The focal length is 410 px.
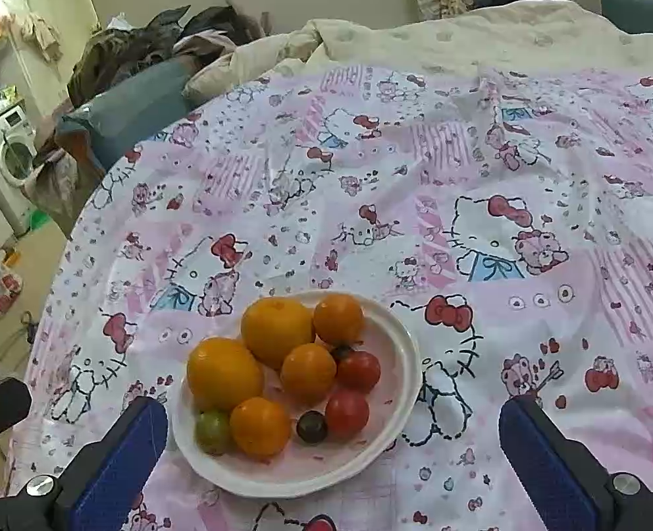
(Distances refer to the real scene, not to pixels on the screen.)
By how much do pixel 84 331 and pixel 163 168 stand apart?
303 mm

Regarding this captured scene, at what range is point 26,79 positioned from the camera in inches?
82.32

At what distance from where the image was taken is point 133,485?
8.6 cm

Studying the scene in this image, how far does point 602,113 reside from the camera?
1.705 ft

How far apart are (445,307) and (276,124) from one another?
1.602 ft

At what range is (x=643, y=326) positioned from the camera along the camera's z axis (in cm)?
24.9

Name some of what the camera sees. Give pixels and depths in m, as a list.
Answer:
- washing machine (10,159): 2.045 m
- bed (547,37): 0.892 m
- patterned bedsheet (580,215): 0.343 m
- sheet (547,242): 0.348 m

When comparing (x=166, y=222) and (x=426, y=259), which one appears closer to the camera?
(x=426, y=259)

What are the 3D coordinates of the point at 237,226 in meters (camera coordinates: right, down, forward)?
(-0.112, -0.049, 0.506)

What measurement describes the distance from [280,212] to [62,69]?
3139 mm

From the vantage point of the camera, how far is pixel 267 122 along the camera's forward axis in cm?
70.3

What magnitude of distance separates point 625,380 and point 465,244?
204 mm

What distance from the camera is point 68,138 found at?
0.510 m

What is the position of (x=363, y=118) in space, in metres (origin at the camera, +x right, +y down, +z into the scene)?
(0.063, -0.254, 0.669)

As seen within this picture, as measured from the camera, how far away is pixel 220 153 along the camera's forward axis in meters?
0.635

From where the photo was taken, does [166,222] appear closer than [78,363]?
No

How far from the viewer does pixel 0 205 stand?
2009 mm

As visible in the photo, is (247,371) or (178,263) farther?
(178,263)
